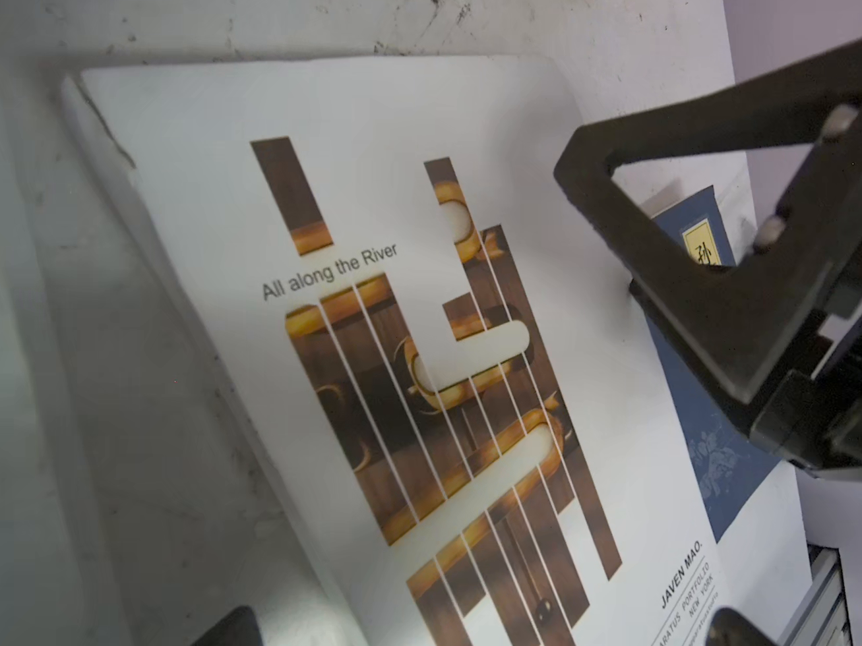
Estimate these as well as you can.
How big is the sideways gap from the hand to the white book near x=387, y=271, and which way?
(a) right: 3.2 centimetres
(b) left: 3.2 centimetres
b
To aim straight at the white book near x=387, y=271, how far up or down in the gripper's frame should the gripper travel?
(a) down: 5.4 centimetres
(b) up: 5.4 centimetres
b
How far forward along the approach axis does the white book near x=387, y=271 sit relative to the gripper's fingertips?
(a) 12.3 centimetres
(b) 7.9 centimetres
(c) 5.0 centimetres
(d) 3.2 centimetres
b
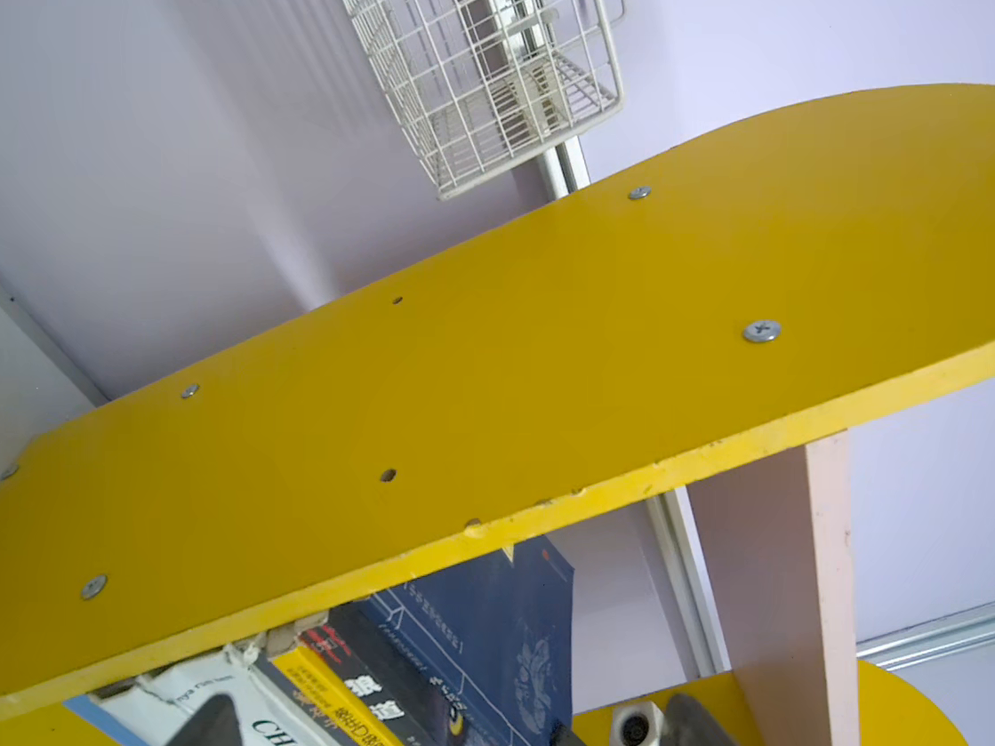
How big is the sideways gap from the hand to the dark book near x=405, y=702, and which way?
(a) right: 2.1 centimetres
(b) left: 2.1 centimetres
b
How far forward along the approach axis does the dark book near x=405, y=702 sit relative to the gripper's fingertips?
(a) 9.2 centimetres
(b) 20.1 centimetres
a
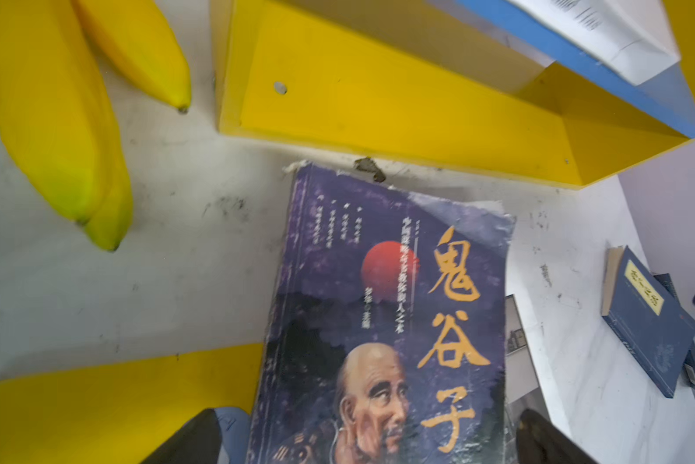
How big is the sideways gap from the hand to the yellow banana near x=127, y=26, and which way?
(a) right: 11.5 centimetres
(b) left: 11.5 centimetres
b
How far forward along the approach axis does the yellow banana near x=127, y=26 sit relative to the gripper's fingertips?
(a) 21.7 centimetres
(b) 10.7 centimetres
b
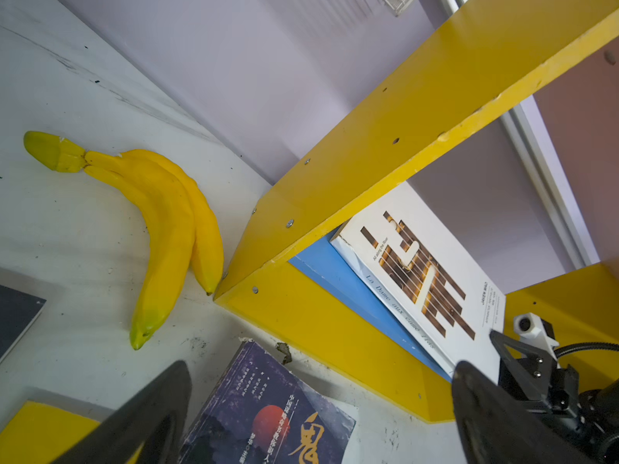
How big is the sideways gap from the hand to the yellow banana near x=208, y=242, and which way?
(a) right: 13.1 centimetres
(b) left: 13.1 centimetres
b
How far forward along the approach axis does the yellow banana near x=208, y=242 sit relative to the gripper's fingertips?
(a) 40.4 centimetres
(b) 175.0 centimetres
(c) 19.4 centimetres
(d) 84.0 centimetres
c
